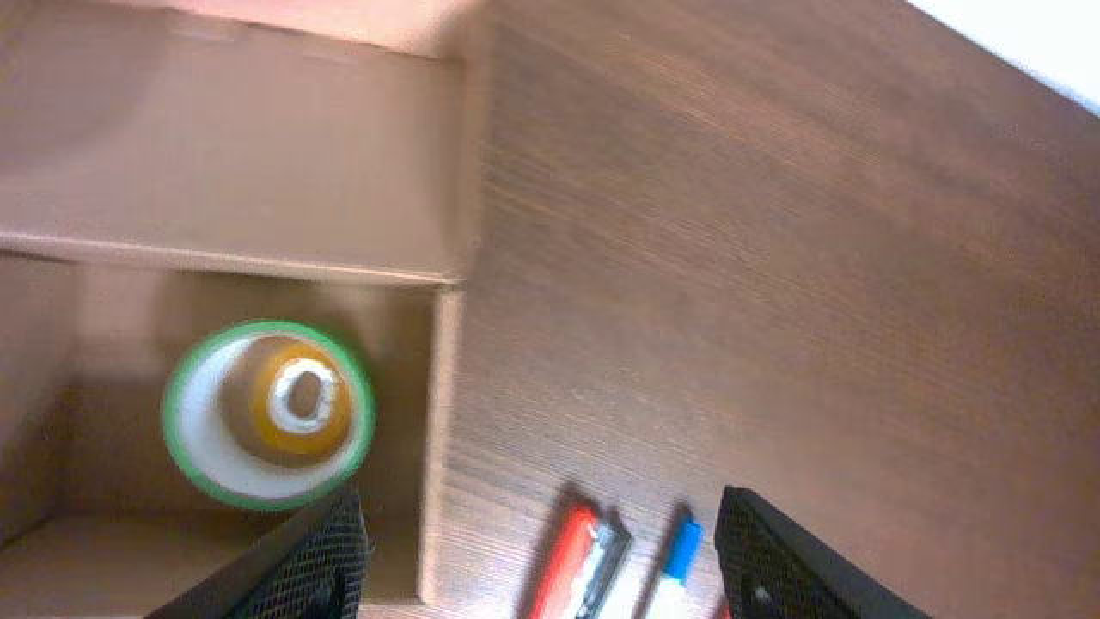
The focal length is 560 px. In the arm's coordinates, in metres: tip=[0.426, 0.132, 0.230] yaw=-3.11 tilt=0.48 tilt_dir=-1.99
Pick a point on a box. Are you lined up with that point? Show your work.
Box: pixel (238, 157)
Where the gripper would land: (454, 367)
Error right in the picture ≈ -0.095 m
Error up in the picture ≈ 0.096 m
Picture right, in the arm's axes = (cos(yaw), sin(yaw)) = (cos(-3.11), sin(-3.11)) = (-1.000, -0.032)
Picture up, in the arm's axes = (-sin(yaw), cos(yaw)) = (0.032, -1.000)
Move = error right · picture right + error up · picture up = -0.095 · (-1.000, -0.032) + 0.096 · (0.032, -1.000) = (0.098, -0.093) m
Goal = tip + move = (0.426, 0.132) + (0.098, -0.093) = (0.524, 0.039) m
Length of the move = √(0.098² + (-0.093)²) = 0.135 m
Lined up (within 0.02 m)? 0.135 ≥ 0.02, so no
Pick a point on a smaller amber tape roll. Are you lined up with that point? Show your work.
Smaller amber tape roll: pixel (315, 444)
Where the gripper would land: (454, 367)
Error right in the picture ≈ -0.076 m
Error up in the picture ≈ -0.041 m
Picture right, in the arm's axes = (cos(yaw), sin(yaw)) = (cos(-3.11), sin(-3.11)) = (-1.000, -0.032)
Picture up, in the arm's axes = (-sin(yaw), cos(yaw)) = (0.032, -1.000)
Move = error right · picture right + error up · picture up = -0.076 · (-1.000, -0.032) + (-0.041) · (0.032, -1.000) = (0.075, 0.043) m
Goal = tip + move = (0.426, 0.132) + (0.075, 0.043) = (0.501, 0.175) m
Length of the move = √(0.075² + 0.043²) = 0.086 m
Lined up (within 0.02 m)? 0.086 ≥ 0.02, so no
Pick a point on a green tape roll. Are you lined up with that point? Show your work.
Green tape roll: pixel (250, 482)
Where the gripper would land: (454, 367)
Error right in the picture ≈ -0.101 m
Error up in the picture ≈ -0.051 m
Picture right, in the arm's axes = (cos(yaw), sin(yaw)) = (cos(-3.11), sin(-3.11)) = (-1.000, -0.032)
Picture up, in the arm's axes = (-sin(yaw), cos(yaw)) = (0.032, -1.000)
Move = error right · picture right + error up · picture up = -0.101 · (-1.000, -0.032) + (-0.051) · (0.032, -1.000) = (0.099, 0.054) m
Goal = tip + move = (0.426, 0.132) + (0.099, 0.054) = (0.525, 0.186) m
Length of the move = √(0.099² + 0.054²) = 0.113 m
Lined up (within 0.02 m)? 0.113 ≥ 0.02, so no
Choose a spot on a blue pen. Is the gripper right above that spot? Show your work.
Blue pen: pixel (671, 583)
Where the gripper would land: (454, 367)
Error right in the picture ≈ 0.133 m
Error up in the picture ≈ -0.135 m
Picture right, in the arm's axes = (cos(yaw), sin(yaw)) = (cos(-3.11), sin(-3.11)) = (-1.000, -0.032)
Picture up, in the arm's axes = (-sin(yaw), cos(yaw)) = (0.032, -1.000)
Move = error right · picture right + error up · picture up = 0.133 · (-1.000, -0.032) + (-0.135) · (0.032, -1.000) = (-0.137, 0.131) m
Goal = tip + move = (0.426, 0.132) + (-0.137, 0.131) = (0.289, 0.263) m
Length of the move = √((-0.137)² + 0.131²) = 0.190 m
Lined up (within 0.02 m)? 0.190 ≥ 0.02, so no
